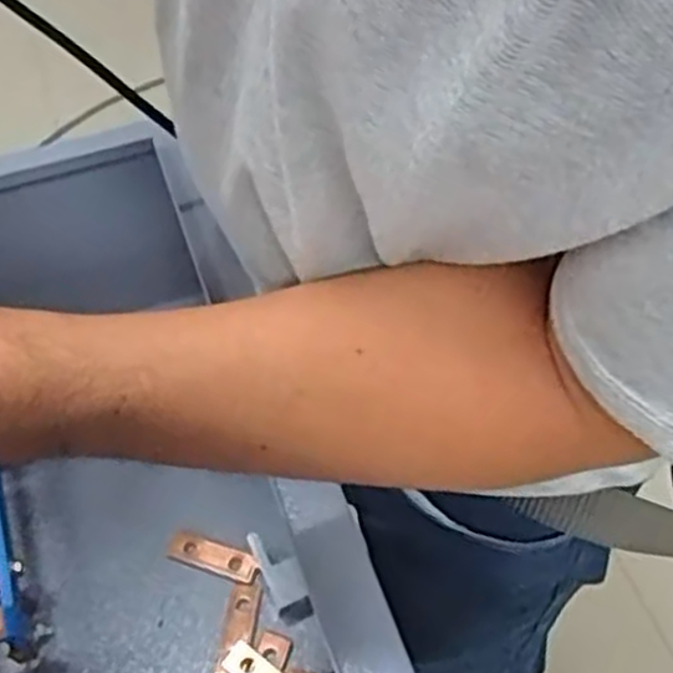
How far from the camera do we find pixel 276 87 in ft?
0.832

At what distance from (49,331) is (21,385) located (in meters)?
0.019

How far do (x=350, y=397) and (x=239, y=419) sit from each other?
3.8cm

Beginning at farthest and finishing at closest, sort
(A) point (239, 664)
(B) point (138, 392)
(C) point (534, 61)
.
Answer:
(A) point (239, 664), (B) point (138, 392), (C) point (534, 61)

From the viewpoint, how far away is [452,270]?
0.316 m

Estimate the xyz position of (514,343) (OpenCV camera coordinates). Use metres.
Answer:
(0.060, 0.002, 0.300)

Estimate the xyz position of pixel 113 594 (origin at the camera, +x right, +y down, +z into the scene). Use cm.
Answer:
(-14.6, 16.9, 58.2)

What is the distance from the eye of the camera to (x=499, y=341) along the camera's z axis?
0.301 meters

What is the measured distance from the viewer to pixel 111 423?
0.953 feet

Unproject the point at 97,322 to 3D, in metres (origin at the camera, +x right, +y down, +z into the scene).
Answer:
(-0.078, -0.004, 0.290)

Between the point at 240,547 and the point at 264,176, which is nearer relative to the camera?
the point at 264,176

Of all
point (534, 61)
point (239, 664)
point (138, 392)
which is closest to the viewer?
point (534, 61)

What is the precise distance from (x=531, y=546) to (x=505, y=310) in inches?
9.75

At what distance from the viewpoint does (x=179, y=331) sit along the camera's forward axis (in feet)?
0.971

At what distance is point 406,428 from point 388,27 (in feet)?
0.456

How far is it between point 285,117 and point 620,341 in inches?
4.51

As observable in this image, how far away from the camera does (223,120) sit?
32.2cm

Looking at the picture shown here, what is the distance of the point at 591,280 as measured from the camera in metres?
0.254

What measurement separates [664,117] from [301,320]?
0.147 meters

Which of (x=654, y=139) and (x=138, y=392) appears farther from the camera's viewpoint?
(x=138, y=392)

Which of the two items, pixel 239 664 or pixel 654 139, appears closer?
pixel 654 139

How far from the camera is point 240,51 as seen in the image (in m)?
0.287

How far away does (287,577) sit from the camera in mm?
570
